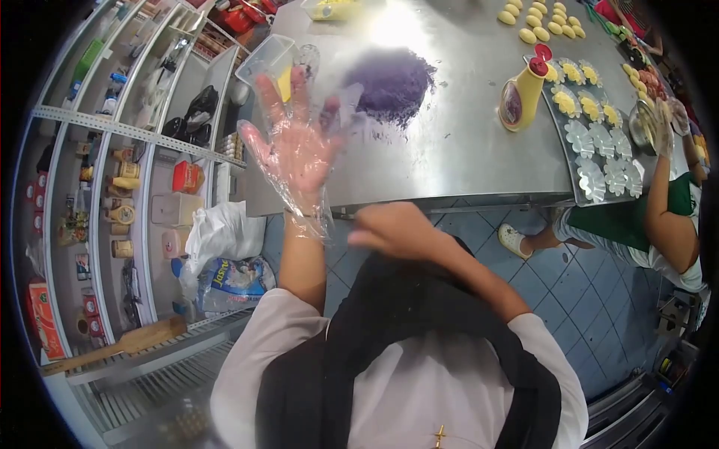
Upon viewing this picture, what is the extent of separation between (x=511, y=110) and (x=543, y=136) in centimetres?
12.8

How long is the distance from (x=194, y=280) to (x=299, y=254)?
112.0cm

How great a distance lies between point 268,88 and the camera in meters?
0.204

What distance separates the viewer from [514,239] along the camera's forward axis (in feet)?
3.724

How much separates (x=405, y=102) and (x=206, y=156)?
1.473 metres

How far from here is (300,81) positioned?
0.193m

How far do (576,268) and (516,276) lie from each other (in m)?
0.504

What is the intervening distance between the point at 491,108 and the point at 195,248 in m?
1.432

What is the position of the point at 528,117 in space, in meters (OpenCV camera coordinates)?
(0.327, -0.228, 0.331)

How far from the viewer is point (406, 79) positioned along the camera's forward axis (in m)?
0.440

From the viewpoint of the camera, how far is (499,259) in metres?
1.197

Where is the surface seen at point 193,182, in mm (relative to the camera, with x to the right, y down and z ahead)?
(-1171, -338, 1233)

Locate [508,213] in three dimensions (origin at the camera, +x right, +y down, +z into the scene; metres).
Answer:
(0.883, -0.112, 1.221)

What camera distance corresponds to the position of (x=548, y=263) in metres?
1.124

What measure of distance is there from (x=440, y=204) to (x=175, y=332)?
1722 mm

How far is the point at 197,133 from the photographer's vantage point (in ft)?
4.357

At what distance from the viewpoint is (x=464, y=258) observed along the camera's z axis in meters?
0.306

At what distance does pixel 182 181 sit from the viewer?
115.8cm
